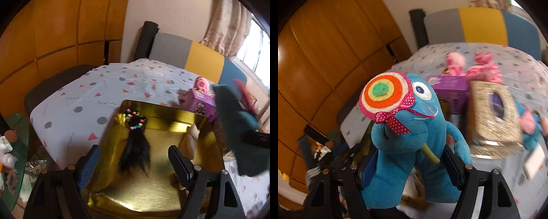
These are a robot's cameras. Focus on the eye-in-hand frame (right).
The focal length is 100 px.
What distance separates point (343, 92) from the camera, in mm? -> The camera is 802 millimetres from point (343, 92).
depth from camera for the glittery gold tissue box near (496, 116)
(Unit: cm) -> Approximately 14.3 centimetres.
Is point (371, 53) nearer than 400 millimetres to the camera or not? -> no
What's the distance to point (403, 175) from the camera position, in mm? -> Looks like 91 millimetres.
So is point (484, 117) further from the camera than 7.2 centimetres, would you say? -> yes
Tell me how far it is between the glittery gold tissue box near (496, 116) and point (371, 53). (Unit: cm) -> Straight line: 117.2 centimetres.
